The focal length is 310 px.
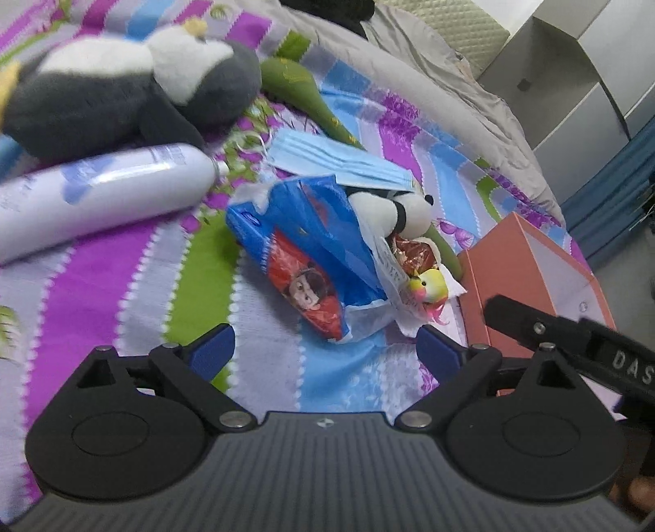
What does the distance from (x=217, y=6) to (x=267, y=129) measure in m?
0.322

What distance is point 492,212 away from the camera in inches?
22.56

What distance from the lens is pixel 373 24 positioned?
77.2 centimetres

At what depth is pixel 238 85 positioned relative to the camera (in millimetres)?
279

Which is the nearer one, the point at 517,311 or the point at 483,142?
the point at 517,311

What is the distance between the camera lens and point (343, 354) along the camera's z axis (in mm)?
245

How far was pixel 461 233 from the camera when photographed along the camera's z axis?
445 millimetres

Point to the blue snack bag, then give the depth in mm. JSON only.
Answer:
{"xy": [311, 246], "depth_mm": 241}

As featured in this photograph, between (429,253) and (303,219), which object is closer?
(303,219)

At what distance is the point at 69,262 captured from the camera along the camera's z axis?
179 millimetres

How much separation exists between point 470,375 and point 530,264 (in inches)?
10.87

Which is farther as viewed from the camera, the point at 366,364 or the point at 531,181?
the point at 531,181

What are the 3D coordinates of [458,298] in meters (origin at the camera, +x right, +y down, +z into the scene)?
(0.174, 0.054, 0.379)

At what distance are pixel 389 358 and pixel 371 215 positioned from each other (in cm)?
14.4

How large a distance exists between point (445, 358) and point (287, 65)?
486 millimetres

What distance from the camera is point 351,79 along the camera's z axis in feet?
1.654

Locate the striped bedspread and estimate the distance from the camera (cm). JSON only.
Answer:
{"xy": [196, 262], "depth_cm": 24.2}

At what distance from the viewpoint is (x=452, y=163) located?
56.9 centimetres

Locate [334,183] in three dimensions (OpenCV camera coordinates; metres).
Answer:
(0.006, -0.064, 0.258)
